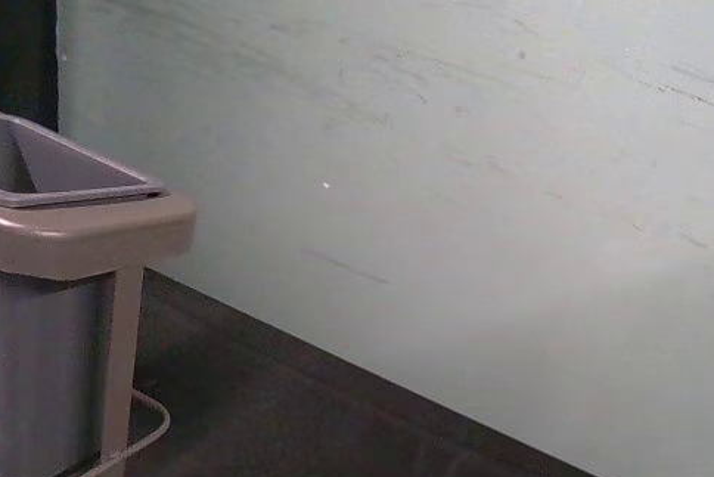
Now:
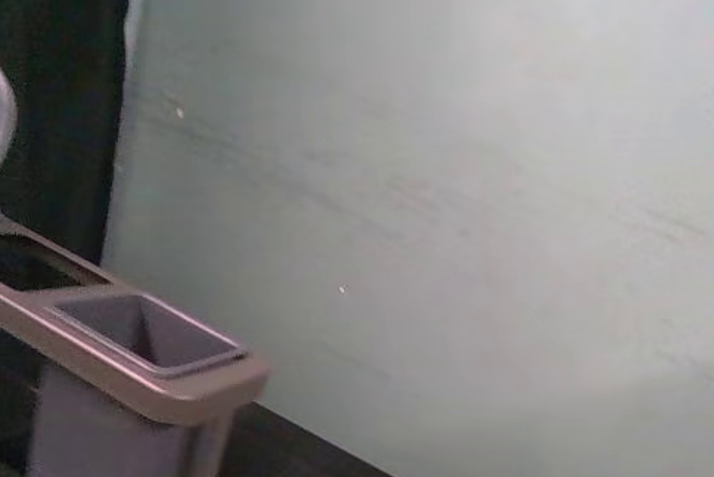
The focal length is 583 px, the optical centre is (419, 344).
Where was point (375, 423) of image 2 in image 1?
[371, 332]
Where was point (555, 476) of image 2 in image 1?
[568, 379]
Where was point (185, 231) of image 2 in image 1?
[146, 128]
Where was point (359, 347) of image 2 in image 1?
[349, 250]
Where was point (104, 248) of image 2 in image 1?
hidden
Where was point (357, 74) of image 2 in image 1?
out of view
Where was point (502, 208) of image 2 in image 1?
[504, 77]
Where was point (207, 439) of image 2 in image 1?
[110, 309]
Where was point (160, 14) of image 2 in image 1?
out of view
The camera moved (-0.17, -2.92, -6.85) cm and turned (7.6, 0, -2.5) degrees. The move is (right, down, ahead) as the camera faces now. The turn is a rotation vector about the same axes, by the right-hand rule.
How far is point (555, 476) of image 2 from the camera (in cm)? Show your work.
Same point in image 1: (568, 379)
Lens distortion: small
Without the rotation = (568, 379) rotated by (-7.6, 0, 2.5) degrees = (567, 464)
Parallax in x = 567 − 555 = 12 px
Pixels from centre = 567 − 419 = 148 px
Depth = (focal length × move right − pixels from centre × move ahead) ÷ parallax = (583 × (-0.17) − 148 × (-6.85)) ÷ 12 = (-99.11 − (-1013.8)) ÷ 12 = 914.69 ÷ 12 = 76.2 cm
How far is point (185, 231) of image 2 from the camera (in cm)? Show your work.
Same point in image 1: (146, 128)
Lens distortion: small
Without the rotation = (146, 128) rotated by (-7.6, 0, 2.5) degrees = (165, 201)
Parallax in y = 201 − 231 = -30 px
Pixels from centre = 201 − 344 = -143 px
Depth = (focal length × move down − pixels from centre × move ahead) ÷ parallax = (583 × (-2.92) − (-143) × (-6.85)) ÷ (-30) = (-1702.36 − 979.55) ÷ (-30) = -2681.91 ÷ (-30) = 89.4 cm
